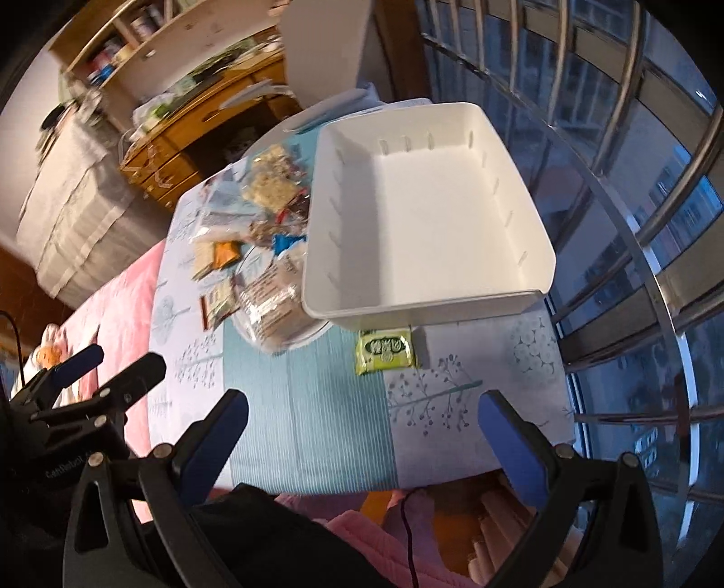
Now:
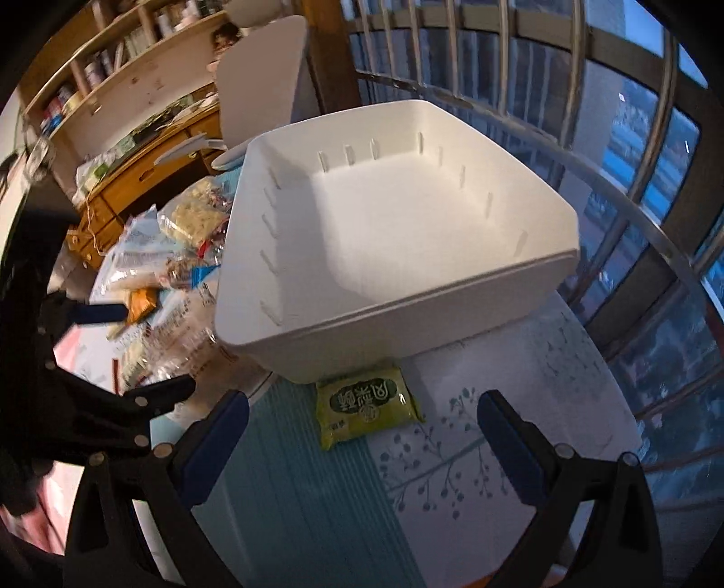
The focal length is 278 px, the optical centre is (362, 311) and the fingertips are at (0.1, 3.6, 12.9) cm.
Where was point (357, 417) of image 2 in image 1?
[380, 358]
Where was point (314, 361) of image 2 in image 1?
[359, 322]
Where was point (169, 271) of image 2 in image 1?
[255, 235]
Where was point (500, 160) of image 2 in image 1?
[520, 190]
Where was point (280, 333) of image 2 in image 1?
[342, 309]
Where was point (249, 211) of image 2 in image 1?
[322, 200]
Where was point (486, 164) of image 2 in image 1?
[513, 188]
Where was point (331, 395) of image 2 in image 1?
[366, 342]
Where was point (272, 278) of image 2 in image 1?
[336, 251]
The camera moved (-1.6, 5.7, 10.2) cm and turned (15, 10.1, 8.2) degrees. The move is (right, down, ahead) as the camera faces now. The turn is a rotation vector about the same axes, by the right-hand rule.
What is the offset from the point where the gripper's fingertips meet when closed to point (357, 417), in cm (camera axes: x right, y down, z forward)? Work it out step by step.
Match in image 1: (380, 358)
Lens distortion: too large to triangulate
Depth ≈ 17.2 cm
Right of the camera ≈ -0.3 cm
Down from the camera ≈ 6.9 cm
Offset = (right, down, depth) − fingertips = (-0.3, 6.9, 17.2) − (0.1, 3.6, 12.9) = (-0.4, 3.3, 4.3) cm
Is that point where the fingertips would close? no
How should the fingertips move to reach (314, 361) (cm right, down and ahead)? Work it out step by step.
Match in image 1: (359, 322)
Lens distortion: small
With the camera's turn undone = (359, 322) rotated by (-15, -10.1, -8.2) degrees = (315, 402)
Shift in y = 402 − 361 = 41 px
Pixels from centre = 402 − 311 = 91 px
Depth = (focal length × move down − pixels from centre × move ahead) ÷ shift = (278 × 5.7 − 91 × 10.2) ÷ 41 = (1584.6 − 928.2) ÷ 41 = 656.4 ÷ 41 = 16.0 cm
Right of the camera ≈ -2.8 cm
Down from the camera ≈ 3.0 cm
Offset = (right, down, depth) − fingertips = (-2.8, 3.0, 16.0) − (0.1, 3.6, 12.9) = (-2.9, -0.6, 3.1) cm
Is that point where the fingertips would close? no
